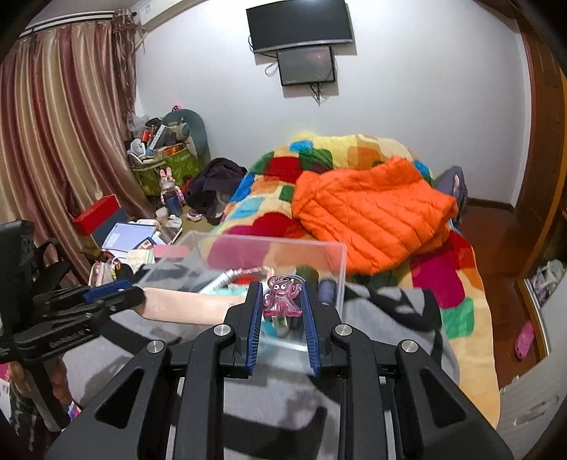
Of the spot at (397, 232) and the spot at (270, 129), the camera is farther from the spot at (270, 129).
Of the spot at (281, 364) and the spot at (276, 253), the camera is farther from the spot at (276, 253).
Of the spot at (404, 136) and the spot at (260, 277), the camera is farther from the spot at (404, 136).
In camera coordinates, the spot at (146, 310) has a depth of 7.0 inches.
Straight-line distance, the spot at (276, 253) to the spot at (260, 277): 2.0 inches.
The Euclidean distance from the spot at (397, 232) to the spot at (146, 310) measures 18.9 inches.
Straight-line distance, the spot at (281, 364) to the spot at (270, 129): 68.6 inches.
